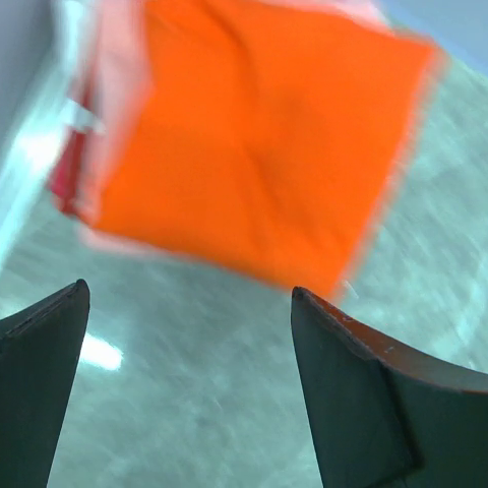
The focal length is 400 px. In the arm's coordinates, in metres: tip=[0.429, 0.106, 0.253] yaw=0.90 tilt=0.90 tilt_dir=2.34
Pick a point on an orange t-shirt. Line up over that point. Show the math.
Orange t-shirt: at (257, 142)
Going straight down, the gripper lands at: (158, 266)
Gap right in the picture ≈ 0.068 m
Gap up in the picture ≈ 0.097 m
Picture right, in the arm's axes = (cos(yaw), sin(yaw)) = (cos(0.90), sin(0.90)) = (0.622, 0.783)
Picture up, in the arm's axes = (-sin(yaw), cos(yaw)) = (-0.783, 0.622)
Move = gap right · picture right + gap up · picture up = 0.068 · (0.622, 0.783) + 0.097 · (-0.783, 0.622) = (-0.034, 0.114) m
New position = tip + move = (0.429, 0.106) + (-0.034, 0.114) = (0.395, 0.220) m
Length of the move = √((-0.034)² + 0.114²) = 0.119 m
Already lined up (within 0.02 m)? 0.119 ≥ 0.02, so no
